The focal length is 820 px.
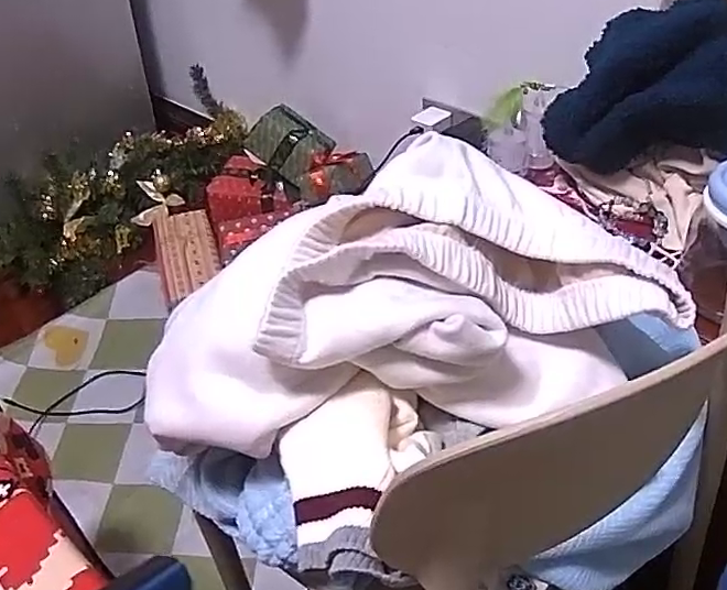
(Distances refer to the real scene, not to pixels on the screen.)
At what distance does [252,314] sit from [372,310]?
0.100 meters

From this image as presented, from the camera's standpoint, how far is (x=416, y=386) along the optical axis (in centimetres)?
60.9

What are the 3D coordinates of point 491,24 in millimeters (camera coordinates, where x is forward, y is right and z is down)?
(1861, 293, -650)

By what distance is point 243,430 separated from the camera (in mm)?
607

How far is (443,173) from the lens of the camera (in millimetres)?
679

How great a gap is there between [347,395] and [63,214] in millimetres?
1478

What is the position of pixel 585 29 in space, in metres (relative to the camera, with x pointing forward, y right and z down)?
(1.667, 0.468, -0.588)

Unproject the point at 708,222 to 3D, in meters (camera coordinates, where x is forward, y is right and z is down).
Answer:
(0.942, 0.422, -0.095)

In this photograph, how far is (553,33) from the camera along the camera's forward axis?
5.710 feet

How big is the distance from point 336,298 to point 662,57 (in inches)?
24.43

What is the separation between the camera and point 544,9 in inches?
67.84

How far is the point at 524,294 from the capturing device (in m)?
0.654

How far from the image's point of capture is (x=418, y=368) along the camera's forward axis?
605mm

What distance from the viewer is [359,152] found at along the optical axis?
246.5 centimetres

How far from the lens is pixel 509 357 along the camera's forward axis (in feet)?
2.075
